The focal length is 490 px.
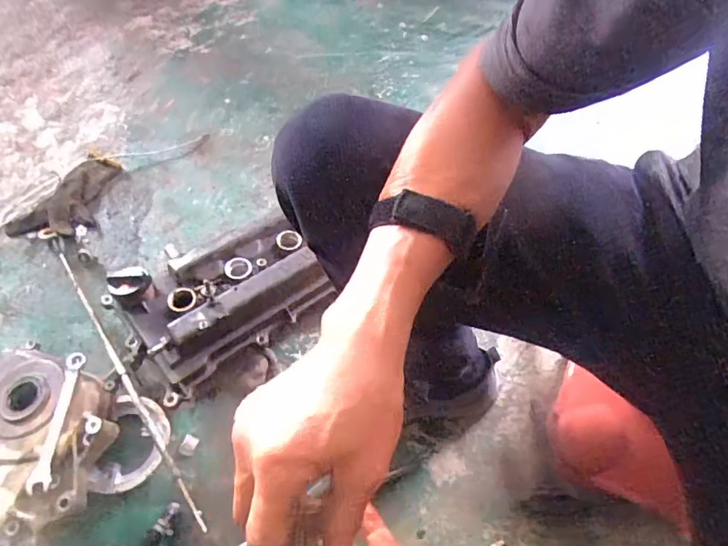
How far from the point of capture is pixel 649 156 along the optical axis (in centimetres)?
43.8

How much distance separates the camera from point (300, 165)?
0.402 m

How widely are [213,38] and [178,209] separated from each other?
468mm

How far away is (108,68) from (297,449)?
3.428 feet

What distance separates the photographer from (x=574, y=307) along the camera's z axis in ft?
1.396

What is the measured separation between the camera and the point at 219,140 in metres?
0.935

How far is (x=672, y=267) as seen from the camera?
15.72 inches

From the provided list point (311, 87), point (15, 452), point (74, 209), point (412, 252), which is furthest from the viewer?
point (311, 87)

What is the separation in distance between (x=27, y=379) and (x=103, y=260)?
0.233 meters

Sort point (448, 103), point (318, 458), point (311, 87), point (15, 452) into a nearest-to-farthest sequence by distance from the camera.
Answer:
point (318, 458)
point (448, 103)
point (15, 452)
point (311, 87)

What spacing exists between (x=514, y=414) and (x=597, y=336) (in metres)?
0.298

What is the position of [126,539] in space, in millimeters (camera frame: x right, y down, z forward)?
(-286, 320, 594)

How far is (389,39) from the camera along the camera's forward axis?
1.113 m

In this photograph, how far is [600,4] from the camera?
0.245 meters

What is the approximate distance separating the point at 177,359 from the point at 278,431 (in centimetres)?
43.1

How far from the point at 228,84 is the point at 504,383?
0.783 meters

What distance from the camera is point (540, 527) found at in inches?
24.06

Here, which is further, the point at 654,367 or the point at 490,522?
the point at 490,522

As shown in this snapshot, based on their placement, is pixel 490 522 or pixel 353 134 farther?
pixel 490 522

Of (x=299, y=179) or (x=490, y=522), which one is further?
(x=490, y=522)

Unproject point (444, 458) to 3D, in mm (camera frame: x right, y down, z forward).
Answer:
(107, 246, 656)

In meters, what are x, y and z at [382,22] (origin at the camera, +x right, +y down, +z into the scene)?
(0.043, -0.575, 1.135)

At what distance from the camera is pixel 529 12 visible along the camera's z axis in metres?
0.282
